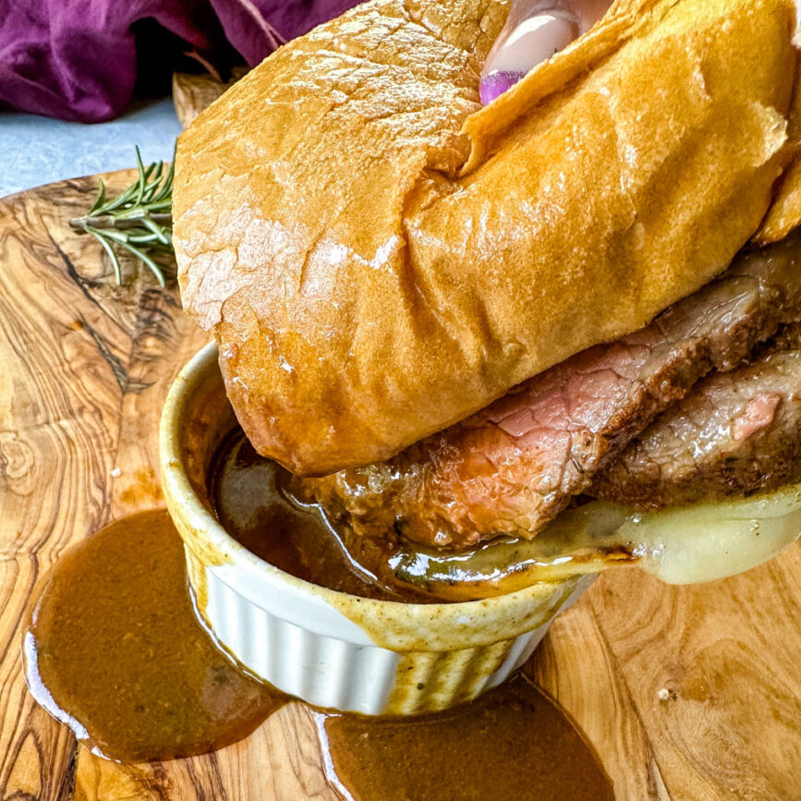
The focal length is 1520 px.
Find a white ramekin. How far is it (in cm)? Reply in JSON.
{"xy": [326, 619], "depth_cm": 28.6}
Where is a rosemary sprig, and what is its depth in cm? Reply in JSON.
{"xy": [134, 218], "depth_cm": 41.5}
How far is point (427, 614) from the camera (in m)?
0.284
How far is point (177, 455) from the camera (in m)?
0.303
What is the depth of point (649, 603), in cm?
35.1
